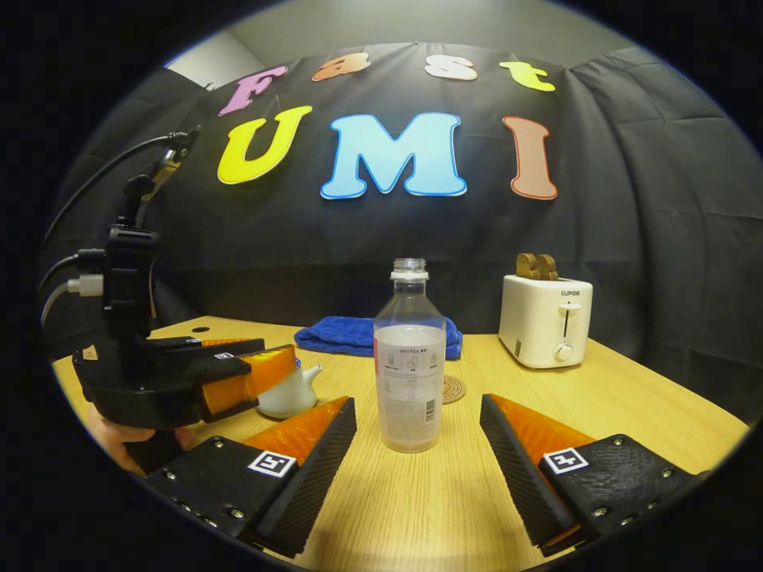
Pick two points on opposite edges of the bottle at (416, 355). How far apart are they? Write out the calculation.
True span ≈ 5.5 cm
Edges: (373, 354), (445, 357)
Span in pixels = √((445 − 373)² + (357 − 354)²) = 72 px
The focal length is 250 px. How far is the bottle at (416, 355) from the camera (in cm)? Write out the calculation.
Distance from the camera = focal length × true span ÷ span in pixels = 250 × 5.5 ÷ 72 = 19.1 cm
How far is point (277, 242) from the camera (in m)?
0.608
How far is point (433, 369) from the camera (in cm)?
18.3
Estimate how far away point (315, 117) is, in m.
0.557
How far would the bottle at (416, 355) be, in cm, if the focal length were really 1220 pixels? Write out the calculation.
Distance from the camera = focal length × true span ÷ span in pixels = 1220 × 5.5 ÷ 72 = 93.2 cm
